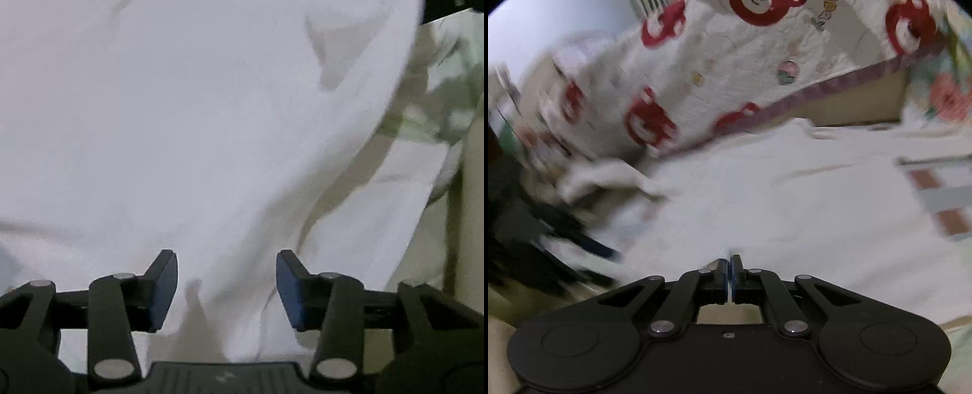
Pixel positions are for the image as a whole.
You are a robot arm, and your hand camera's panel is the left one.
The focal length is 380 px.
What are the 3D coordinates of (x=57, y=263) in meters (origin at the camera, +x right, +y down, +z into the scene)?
(-0.130, 0.048, 0.247)

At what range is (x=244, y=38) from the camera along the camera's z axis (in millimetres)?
339

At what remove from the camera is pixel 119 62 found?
0.335 meters

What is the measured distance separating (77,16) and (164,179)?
259 mm

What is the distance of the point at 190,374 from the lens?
63 mm

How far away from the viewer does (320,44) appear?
320 mm

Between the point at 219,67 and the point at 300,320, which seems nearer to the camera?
the point at 300,320

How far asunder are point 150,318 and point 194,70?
0.876 feet

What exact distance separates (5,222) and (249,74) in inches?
9.36

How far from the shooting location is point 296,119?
281mm

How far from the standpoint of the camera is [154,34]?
35.1 centimetres

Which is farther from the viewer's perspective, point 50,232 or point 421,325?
point 50,232

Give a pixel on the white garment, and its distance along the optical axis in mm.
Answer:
(142, 101), 309 mm

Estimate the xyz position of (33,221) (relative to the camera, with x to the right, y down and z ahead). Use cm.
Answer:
(-15.9, 2.0, 26.2)

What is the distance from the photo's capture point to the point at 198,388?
60 millimetres

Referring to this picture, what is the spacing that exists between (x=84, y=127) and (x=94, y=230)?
0.098 metres

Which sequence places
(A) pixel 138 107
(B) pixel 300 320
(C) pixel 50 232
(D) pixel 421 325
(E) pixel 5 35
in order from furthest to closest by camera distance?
(E) pixel 5 35 → (A) pixel 138 107 → (C) pixel 50 232 → (B) pixel 300 320 → (D) pixel 421 325

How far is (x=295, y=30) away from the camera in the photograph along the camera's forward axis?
0.337m
